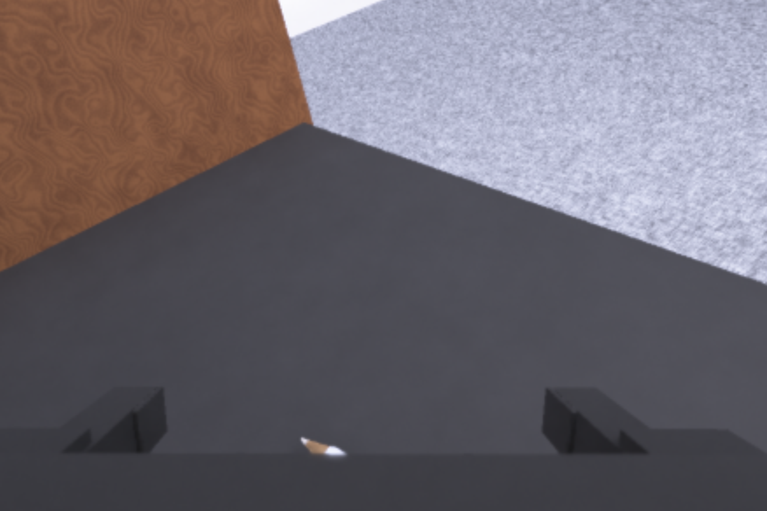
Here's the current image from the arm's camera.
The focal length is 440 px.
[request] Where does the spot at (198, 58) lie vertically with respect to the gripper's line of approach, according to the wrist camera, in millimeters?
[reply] Up 202 millimetres.
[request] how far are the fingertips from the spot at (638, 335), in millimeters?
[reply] Approx. 174 millimetres.
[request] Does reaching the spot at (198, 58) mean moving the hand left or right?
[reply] Left.
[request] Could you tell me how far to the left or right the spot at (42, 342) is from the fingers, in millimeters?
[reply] Left 231 millimetres.
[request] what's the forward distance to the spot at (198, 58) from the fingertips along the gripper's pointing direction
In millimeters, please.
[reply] Approx. 366 millimetres.
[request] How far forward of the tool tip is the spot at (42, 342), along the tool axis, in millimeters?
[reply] Approx. 197 millimetres.
